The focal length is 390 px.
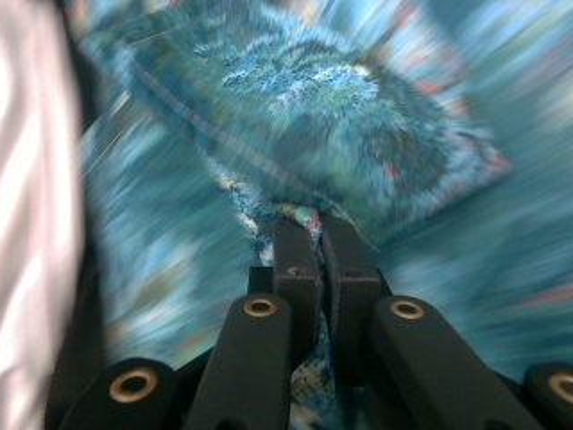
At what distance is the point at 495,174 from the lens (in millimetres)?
95

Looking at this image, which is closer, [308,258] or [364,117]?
[308,258]

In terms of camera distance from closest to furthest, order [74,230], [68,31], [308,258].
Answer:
[308,258], [74,230], [68,31]

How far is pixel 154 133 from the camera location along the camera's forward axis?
0.568 ft

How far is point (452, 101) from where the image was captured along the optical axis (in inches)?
4.18

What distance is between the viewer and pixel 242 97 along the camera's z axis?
0.138 metres

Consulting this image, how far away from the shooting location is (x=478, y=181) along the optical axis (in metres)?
0.096

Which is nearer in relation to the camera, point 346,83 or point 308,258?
point 308,258

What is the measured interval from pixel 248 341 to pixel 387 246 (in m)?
0.063

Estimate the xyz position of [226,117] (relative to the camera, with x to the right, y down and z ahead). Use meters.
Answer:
(-0.021, -0.035, 0.137)

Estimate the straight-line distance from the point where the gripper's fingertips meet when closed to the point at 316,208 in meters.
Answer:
0.010

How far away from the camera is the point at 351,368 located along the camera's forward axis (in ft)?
0.265

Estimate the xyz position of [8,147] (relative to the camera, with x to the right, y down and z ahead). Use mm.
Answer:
(-161, -39, 218)

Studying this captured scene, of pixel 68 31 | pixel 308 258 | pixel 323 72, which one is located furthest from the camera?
pixel 68 31

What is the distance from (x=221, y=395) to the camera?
5.1 centimetres

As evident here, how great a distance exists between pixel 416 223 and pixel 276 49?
8.6cm

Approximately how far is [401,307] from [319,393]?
3.1 cm

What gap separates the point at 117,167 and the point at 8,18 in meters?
0.166

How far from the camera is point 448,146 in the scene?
3.96 inches

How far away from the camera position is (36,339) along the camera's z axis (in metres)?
0.194

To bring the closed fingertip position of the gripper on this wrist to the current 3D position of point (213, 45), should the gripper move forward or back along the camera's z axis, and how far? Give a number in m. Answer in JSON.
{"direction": "forward", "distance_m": 0.047}

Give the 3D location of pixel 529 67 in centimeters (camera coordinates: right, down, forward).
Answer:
(7.3, -4.5, 11.9)

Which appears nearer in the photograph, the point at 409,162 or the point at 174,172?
the point at 409,162

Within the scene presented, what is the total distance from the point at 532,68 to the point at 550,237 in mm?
51

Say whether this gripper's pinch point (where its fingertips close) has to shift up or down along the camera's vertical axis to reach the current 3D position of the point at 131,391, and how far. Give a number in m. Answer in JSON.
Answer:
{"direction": "down", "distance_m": 0.019}

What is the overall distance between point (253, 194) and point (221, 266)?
3.4cm

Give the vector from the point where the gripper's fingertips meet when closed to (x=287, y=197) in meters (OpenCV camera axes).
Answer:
(-0.004, -0.012, 0.005)
